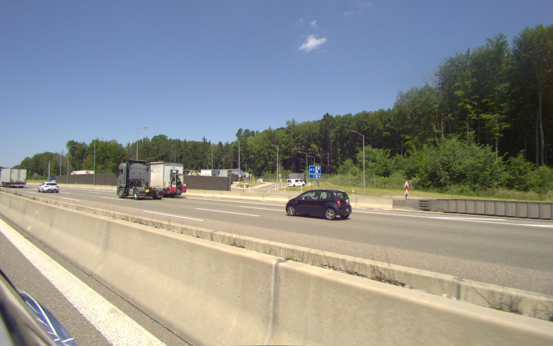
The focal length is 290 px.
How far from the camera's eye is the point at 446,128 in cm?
7601

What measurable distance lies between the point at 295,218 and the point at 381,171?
1773 inches

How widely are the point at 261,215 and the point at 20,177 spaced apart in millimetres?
63962

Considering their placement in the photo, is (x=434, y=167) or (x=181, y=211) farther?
(x=434, y=167)

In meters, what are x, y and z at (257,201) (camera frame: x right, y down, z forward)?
(-1.61, 3.03, 30.83)

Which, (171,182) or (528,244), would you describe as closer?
(528,244)

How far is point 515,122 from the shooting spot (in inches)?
2582

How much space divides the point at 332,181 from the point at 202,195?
48.6 metres

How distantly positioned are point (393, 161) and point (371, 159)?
165 inches

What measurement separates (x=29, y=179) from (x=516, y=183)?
8167cm

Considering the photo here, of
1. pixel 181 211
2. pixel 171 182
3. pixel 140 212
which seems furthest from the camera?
pixel 171 182

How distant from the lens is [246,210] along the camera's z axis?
19897 mm

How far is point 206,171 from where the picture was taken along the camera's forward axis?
6801cm

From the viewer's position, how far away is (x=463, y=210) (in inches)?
728

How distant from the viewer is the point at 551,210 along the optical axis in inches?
619

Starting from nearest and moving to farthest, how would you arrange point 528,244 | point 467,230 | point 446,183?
point 528,244
point 467,230
point 446,183

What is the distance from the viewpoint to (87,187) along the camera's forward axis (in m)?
69.3

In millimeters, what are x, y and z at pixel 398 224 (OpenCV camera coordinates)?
(5792, 2336, 13190)

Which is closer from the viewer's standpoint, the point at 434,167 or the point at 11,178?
the point at 434,167

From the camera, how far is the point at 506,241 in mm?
9253

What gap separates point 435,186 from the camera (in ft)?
136

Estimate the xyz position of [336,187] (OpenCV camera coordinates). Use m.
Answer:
(12.60, 2.98, 56.09)

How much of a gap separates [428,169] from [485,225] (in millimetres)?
31384
